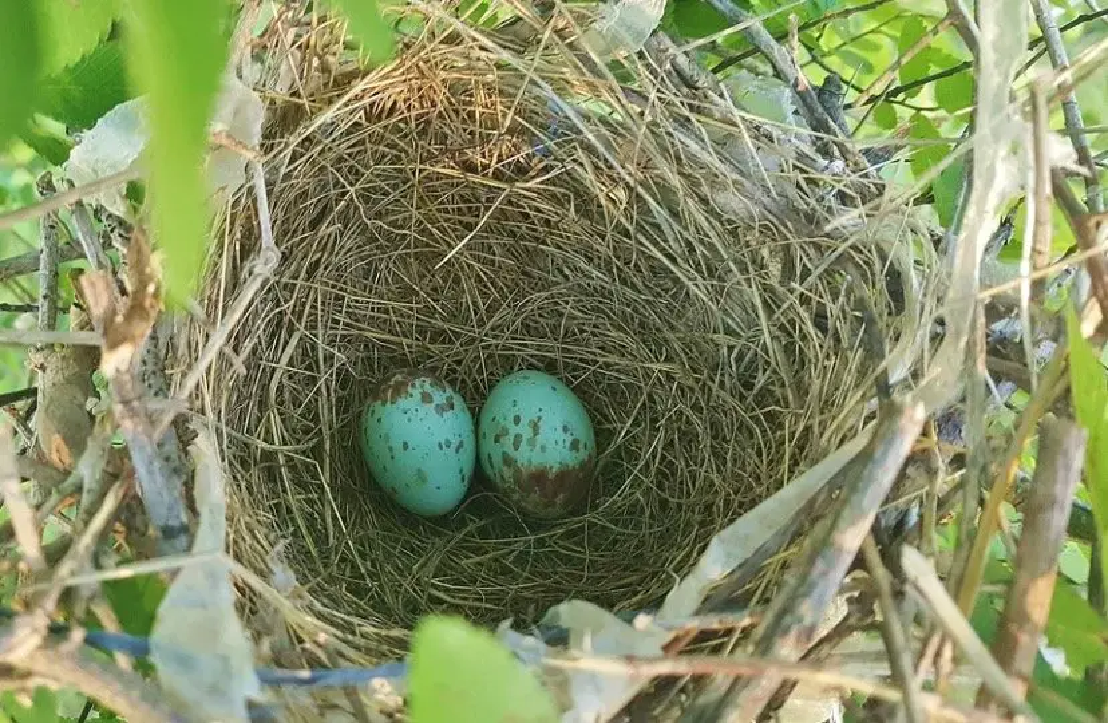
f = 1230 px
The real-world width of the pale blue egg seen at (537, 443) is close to 2.1 centimetres.
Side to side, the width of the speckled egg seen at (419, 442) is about 1.9 centimetres.
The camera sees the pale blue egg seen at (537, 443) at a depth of 21.5 centimetres.
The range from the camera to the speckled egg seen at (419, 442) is 21.2 centimetres.
